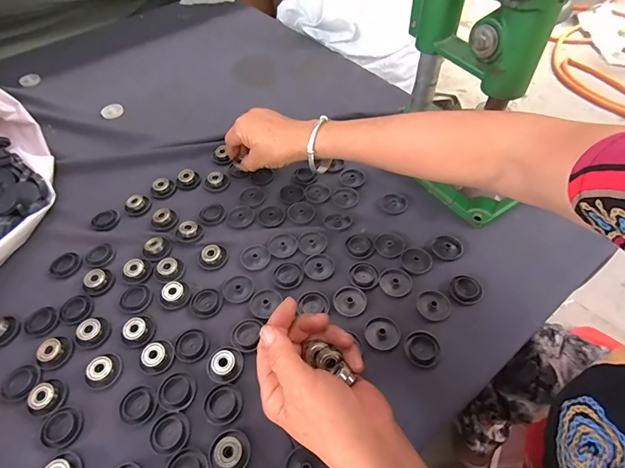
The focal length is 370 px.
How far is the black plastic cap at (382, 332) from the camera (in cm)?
35.8
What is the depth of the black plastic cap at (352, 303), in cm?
38.0
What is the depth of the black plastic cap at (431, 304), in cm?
37.3
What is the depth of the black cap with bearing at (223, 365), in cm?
34.3
